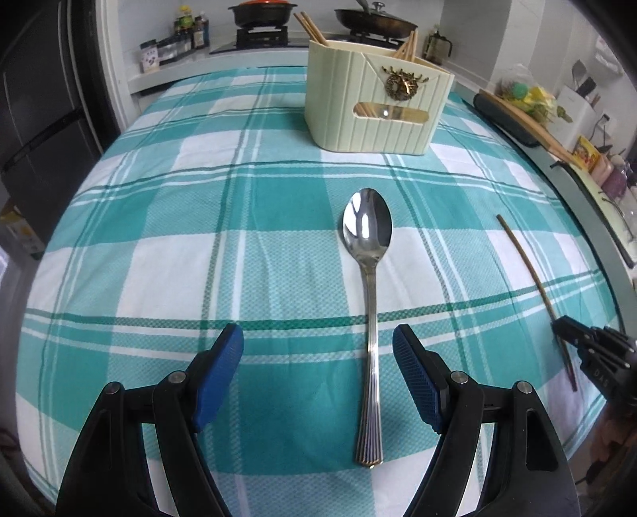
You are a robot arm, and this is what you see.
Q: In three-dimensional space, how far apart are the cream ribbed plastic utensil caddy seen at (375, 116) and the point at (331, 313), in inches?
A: Approx. 8.5 in
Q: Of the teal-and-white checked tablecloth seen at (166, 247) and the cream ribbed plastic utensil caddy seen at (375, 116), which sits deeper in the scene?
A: The cream ribbed plastic utensil caddy
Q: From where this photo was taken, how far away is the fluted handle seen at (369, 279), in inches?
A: Approx. 6.9 in
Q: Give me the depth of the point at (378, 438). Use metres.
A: Approx. 0.114 m
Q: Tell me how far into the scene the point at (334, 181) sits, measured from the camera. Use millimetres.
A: Approx. 235 mm
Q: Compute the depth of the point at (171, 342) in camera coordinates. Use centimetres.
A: Approx. 13.6 cm
